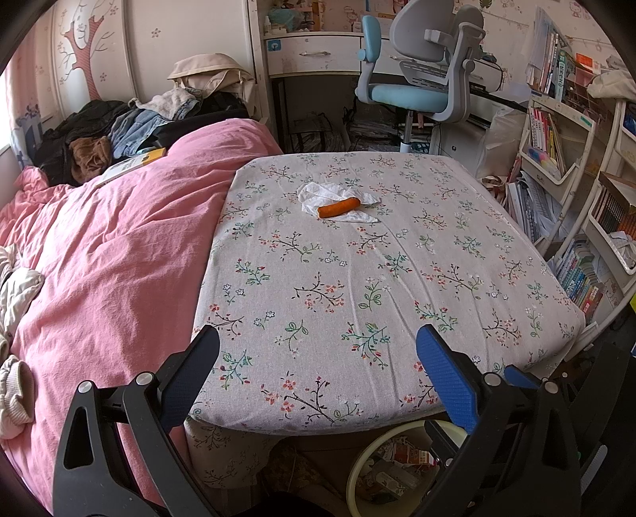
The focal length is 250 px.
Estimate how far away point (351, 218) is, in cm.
34.0
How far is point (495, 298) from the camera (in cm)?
23.2
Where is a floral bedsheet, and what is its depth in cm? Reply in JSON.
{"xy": [317, 308], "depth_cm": 24.2}
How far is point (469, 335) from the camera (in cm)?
20.5
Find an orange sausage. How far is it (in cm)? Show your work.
Location: (352, 203)
Edges: (318, 214), (360, 201)
Apparent size = sqrt((360 - 318)^2 + (214 - 201)^2) = 44 px
Actual size: about 6.4 cm
Distance = focal length * actual size / apparent size = 250 * 6.4 / 44 = 36.4 cm
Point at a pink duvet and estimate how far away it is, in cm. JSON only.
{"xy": [120, 252], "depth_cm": 24.4}
